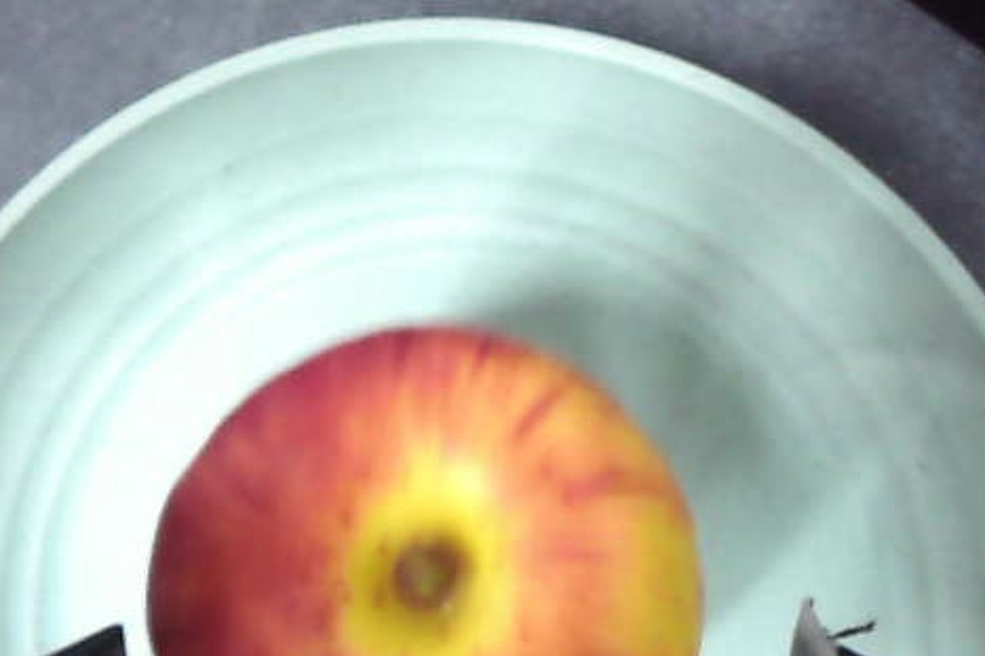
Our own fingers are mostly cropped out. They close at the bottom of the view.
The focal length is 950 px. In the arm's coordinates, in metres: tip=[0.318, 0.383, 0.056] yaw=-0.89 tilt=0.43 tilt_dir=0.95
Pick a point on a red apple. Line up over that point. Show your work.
Red apple: at (425, 602)
Where the gripper would land: (471, 653)
Gap right in the picture ≈ -0.002 m
Gap up in the picture ≈ 0.010 m
Picture right, in the arm's axes = (cos(yaw), sin(yaw)) = (cos(-0.89), sin(-0.89)) = (0.629, -0.777)
Picture up, in the arm's axes = (-sin(yaw), cos(yaw)) = (0.777, 0.629)
Move = gap right · picture right + gap up · picture up = -0.002 · (0.629, -0.777) + 0.010 · (0.777, 0.629) = (0.007, 0.008) m
New position = tip + move = (0.318, 0.383) + (0.007, 0.008) = (0.325, 0.391) m
Distance to move = √(0.007² + 0.008²) = 0.011 m
Lined up already (within 0.02 m)? 0.011 < 0.02, so yes
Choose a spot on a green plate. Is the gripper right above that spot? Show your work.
Green plate: at (416, 178)
Where the gripper would land: (471, 653)
Gap right in the picture ≈ -0.015 m
Gap up in the picture ≈ 0.079 m
Picture right, in the arm's axes = (cos(yaw), sin(yaw)) = (cos(-0.89), sin(-0.89)) = (0.629, -0.777)
Picture up, in the arm's axes = (-sin(yaw), cos(yaw)) = (0.777, 0.629)
Move = gap right · picture right + gap up · picture up = -0.015 · (0.629, -0.777) + 0.079 · (0.777, 0.629) = (0.052, 0.061) m
New position = tip + move = (0.318, 0.383) + (0.052, 0.061) = (0.370, 0.444) m
Distance to move = √(0.052² + 0.061²) = 0.080 m
Lined up (within 0.02 m)? 0.080 ≥ 0.02, so no
